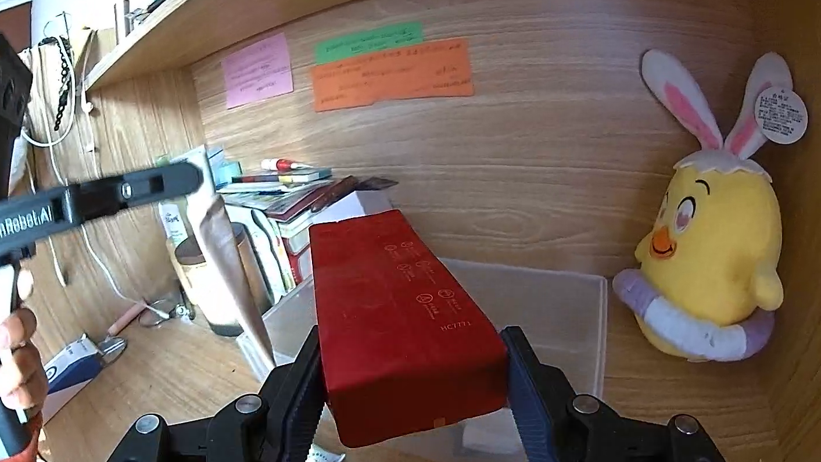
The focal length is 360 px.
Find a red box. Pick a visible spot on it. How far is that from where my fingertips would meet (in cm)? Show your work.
Where the fingertips would meet: pixel (417, 345), depth ≈ 12.9 cm
Red box: pixel (412, 357), depth ≈ 10.0 cm
Ahead = object depth − fingertip depth = 10.0 − 12.9 = -2.9 cm
Right of the fingertips ≈ -0.2 cm
Down from the fingertips ≈ -0.4 cm
Straight-line distance = √(ahead² + right² + down²) = √((-2.9)² + (-0.2)² + (-0.4)²) = 2.9 cm
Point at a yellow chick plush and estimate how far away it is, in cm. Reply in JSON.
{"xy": [703, 294], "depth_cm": 19.7}
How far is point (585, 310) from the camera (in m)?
0.28
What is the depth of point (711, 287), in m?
0.19
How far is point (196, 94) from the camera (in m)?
0.50
